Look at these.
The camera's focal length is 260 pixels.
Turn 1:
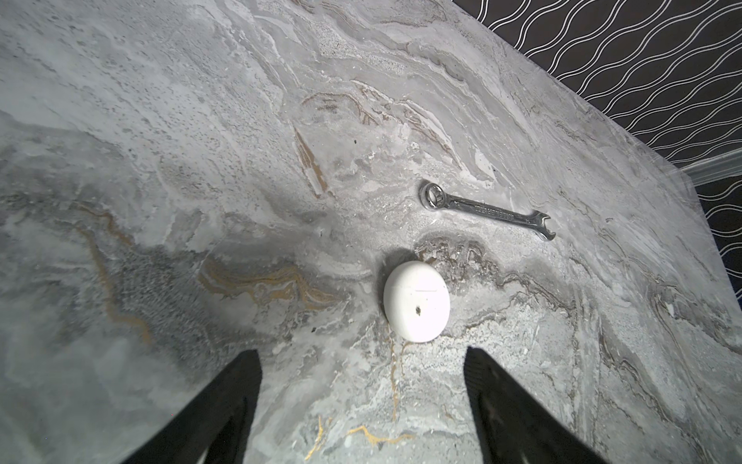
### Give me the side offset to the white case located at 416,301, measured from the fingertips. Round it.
right by 4 cm

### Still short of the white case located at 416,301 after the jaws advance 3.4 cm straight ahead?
yep

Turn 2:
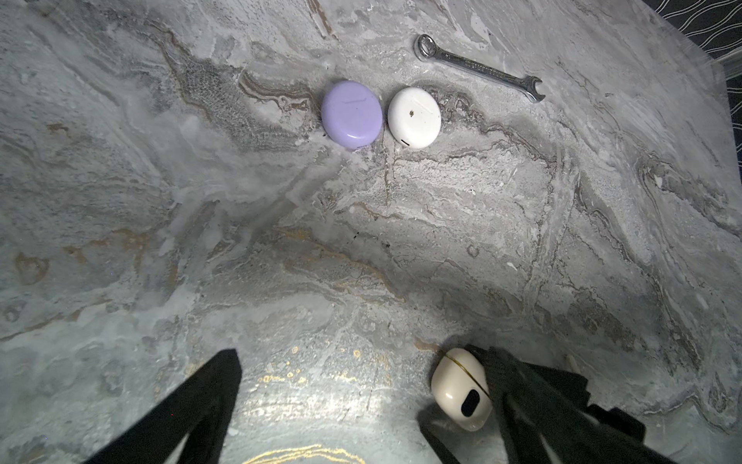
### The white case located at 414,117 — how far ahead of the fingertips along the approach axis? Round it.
17 cm

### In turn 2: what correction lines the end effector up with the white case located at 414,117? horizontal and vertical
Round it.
right by 4 cm; up by 6 cm

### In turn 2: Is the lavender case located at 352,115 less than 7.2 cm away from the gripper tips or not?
nope

